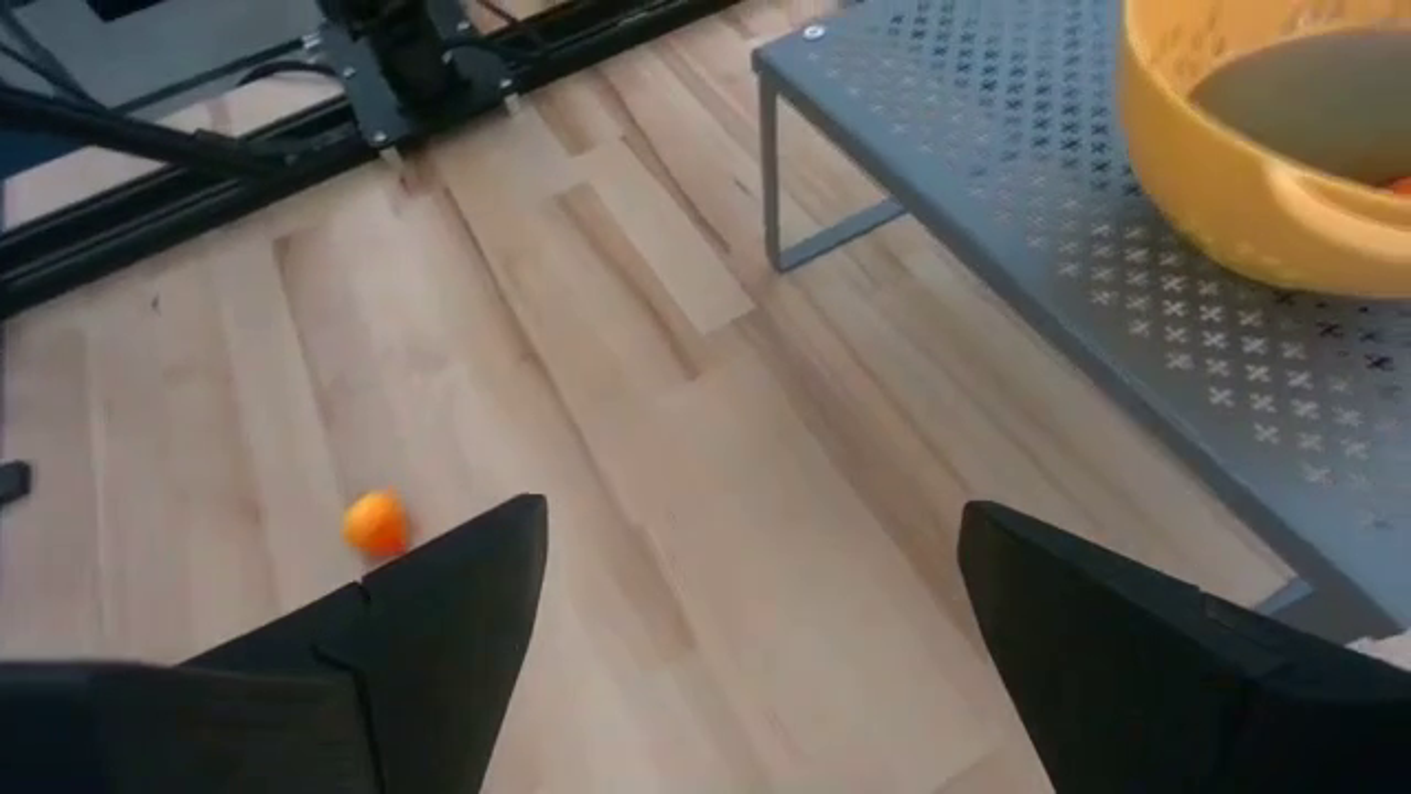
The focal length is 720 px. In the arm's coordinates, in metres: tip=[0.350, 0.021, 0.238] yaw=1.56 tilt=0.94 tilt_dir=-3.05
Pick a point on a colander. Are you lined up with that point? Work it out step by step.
Colander: pixel (1306, 230)
Going straight down, the gripper lands at: (801, 744)
Error right in the picture ≈ 0.124 m
Error up in the picture ≈ 0.077 m
Picture right, in the arm's axes = (cos(yaw), sin(yaw)) = (cos(1.56), sin(1.56)) = (0.011, 1.000)
Picture up, in the arm's axes = (-sin(yaw), cos(yaw)) = (-1.000, 0.011)
Move = error right × picture right + error up × picture up = 0.124 × (0.011, 1.000) + 0.077 × (-1.000, 0.011) = (-0.076, 0.125) m
Target = tip + move = (0.350, 0.021) + (-0.076, 0.125) = (0.274, 0.146) m
Distance to move = √((-0.076)² + 0.125²) = 0.146 m
Lined up (within 0.02 m)? 0.146 ≥ 0.02, so no
